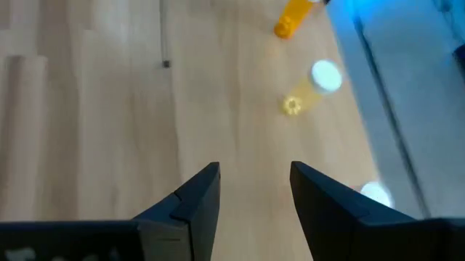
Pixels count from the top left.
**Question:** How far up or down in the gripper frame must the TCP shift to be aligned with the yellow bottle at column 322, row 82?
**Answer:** Roughly 2.8 centimeters up.

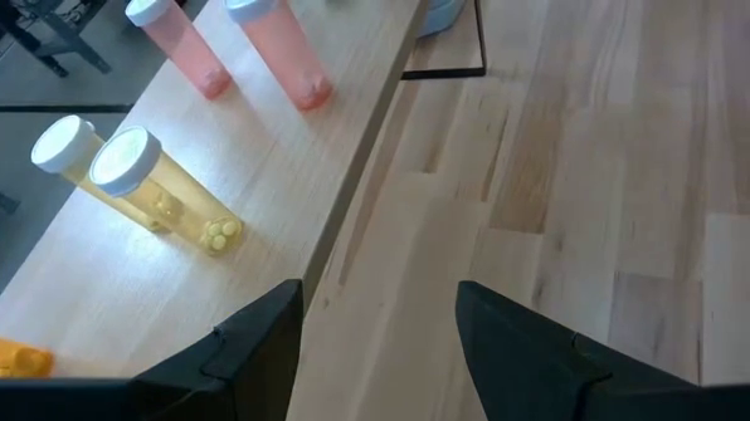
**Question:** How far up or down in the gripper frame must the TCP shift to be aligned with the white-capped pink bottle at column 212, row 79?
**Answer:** Roughly 5.7 centimeters up.

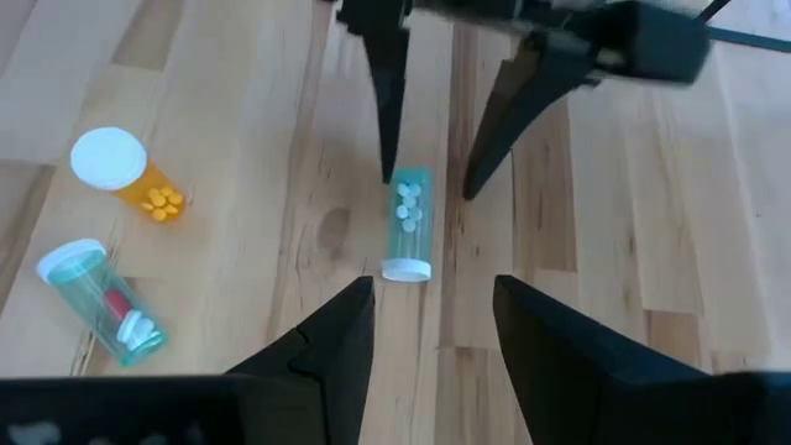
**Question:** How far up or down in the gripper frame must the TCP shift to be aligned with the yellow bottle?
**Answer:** Roughly 2.0 centimeters up.

